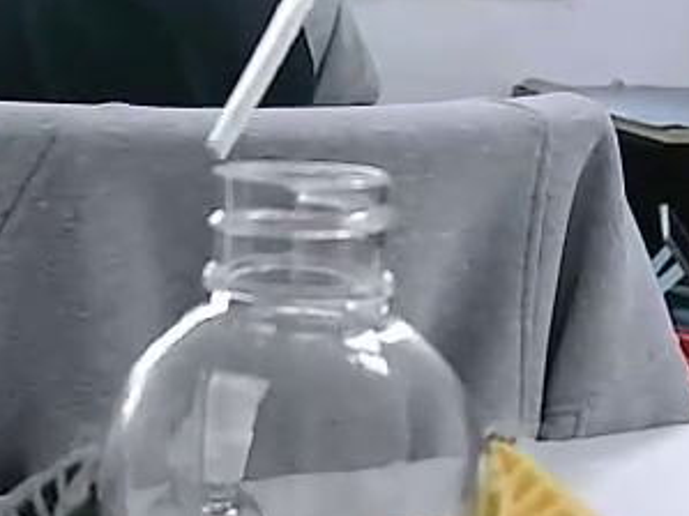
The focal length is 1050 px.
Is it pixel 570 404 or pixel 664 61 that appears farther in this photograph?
pixel 664 61

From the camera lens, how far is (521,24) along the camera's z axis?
2.672m

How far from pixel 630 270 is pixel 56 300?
281 mm

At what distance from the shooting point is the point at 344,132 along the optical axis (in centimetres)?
46.5

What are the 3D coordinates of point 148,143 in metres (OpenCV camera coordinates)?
(-0.081, -0.048, 0.429)

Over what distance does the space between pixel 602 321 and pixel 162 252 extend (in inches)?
8.88

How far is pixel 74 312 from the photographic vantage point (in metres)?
0.444

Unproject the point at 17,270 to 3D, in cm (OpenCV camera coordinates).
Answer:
(-13.8, 0.5, 43.0)

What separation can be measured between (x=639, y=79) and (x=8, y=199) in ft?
8.452

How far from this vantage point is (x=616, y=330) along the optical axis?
1.767 ft

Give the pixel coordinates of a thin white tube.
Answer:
(284, 28)

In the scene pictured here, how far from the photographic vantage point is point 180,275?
45.7cm

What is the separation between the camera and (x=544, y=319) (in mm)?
527

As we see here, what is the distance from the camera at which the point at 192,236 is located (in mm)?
454

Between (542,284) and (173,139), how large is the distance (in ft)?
0.651

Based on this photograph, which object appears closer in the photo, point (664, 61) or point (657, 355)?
point (657, 355)

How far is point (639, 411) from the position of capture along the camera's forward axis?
0.553 metres
